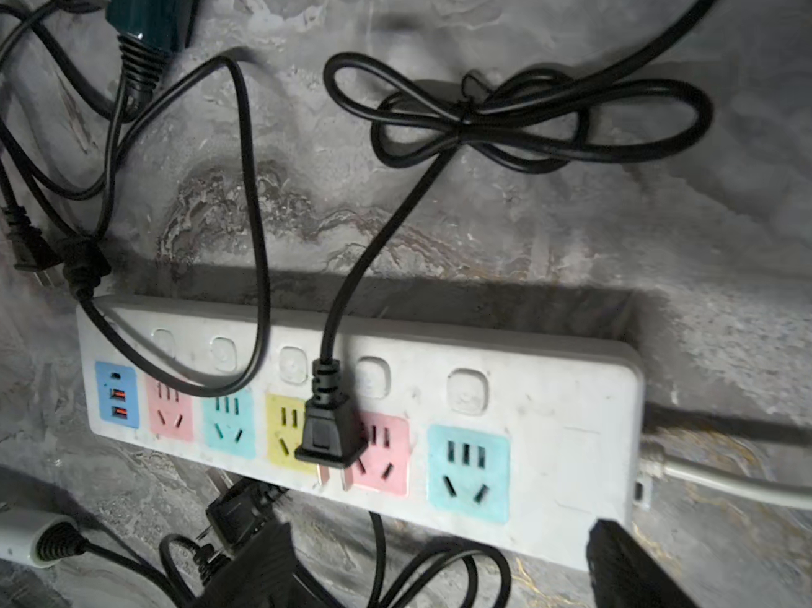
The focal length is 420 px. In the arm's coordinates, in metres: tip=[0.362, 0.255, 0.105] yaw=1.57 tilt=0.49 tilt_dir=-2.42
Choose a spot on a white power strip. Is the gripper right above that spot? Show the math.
White power strip: at (502, 418)
Going straight down, the gripper lands at: (517, 437)
Offset right in the image ≈ -0.006 m
Offset up in the image ≈ 0.007 m
Image right, in the arm's axes = (cos(yaw), sin(yaw)) = (cos(1.57), sin(1.57)) = (0.001, 1.000)
Image up, in the arm's axes = (-sin(yaw), cos(yaw)) = (-1.000, 0.001)
Move = offset right * image right + offset up * image up = -0.006 * (0.001, 1.000) + 0.007 * (-1.000, 0.001) = (-0.007, -0.006) m
Goal = tip + move = (0.362, 0.255) + (-0.007, -0.006) = (0.355, 0.249) m
Distance to move = sqrt((-0.007)^2 + (-0.006)^2) = 0.009 m
Lined up (within 0.02 m)? 0.009 < 0.02, so yes
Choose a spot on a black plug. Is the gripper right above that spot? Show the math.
Black plug: at (35, 255)
Going straight down, the gripper lands at: (517, 437)
Offset right in the image ≈ -0.318 m
Offset up in the image ≈ 0.066 m
Image right, in the arm's axes = (cos(yaw), sin(yaw)) = (cos(1.57), sin(1.57)) = (0.001, 1.000)
Image up, in the arm's axes = (-sin(yaw), cos(yaw)) = (-1.000, 0.001)
Move = offset right * image right + offset up * image up = -0.318 * (0.001, 1.000) + 0.066 * (-1.000, 0.001) = (-0.066, -0.318) m
Goal = tip + move = (0.362, 0.255) + (-0.066, -0.318) = (0.296, -0.063) m
Distance to move = sqrt((-0.066)^2 + (-0.318)^2) = 0.325 m
Lined up (within 0.02 m)? 0.325 >= 0.02, so no
